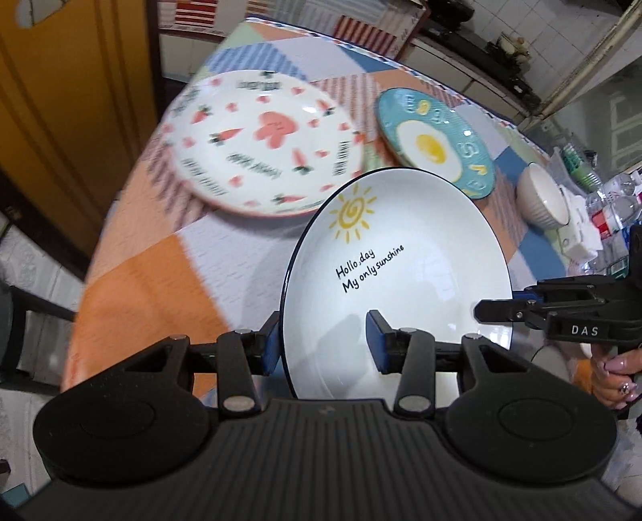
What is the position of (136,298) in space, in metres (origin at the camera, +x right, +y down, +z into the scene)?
(-0.145, 0.039, 0.196)

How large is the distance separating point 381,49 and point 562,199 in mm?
1017

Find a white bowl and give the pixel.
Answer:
[541,196]

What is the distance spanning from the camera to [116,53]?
29.8 centimetres

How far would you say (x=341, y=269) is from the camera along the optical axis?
16.1 cm

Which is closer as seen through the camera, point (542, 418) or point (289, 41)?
point (542, 418)

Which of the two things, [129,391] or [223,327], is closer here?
[129,391]

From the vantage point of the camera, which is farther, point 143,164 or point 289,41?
point 289,41

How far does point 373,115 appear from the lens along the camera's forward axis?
380 mm

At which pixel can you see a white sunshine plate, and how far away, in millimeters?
(401, 256), 181 millimeters

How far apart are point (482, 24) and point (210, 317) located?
183.6 centimetres

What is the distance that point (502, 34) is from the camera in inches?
40.26

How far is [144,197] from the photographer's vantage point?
23.0cm

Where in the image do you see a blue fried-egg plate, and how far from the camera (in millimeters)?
[433, 144], 389 millimeters

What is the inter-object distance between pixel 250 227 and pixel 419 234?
5.62 inches

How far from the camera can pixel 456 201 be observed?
18.5cm

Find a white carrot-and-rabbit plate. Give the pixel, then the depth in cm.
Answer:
(264, 140), 29.0 cm

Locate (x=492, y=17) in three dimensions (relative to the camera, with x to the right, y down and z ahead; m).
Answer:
(0.916, -1.253, 1.061)

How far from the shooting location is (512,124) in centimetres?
56.7

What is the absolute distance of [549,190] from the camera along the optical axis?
1.349 feet

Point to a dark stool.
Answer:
[15,320]

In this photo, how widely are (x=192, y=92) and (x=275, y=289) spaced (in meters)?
0.22
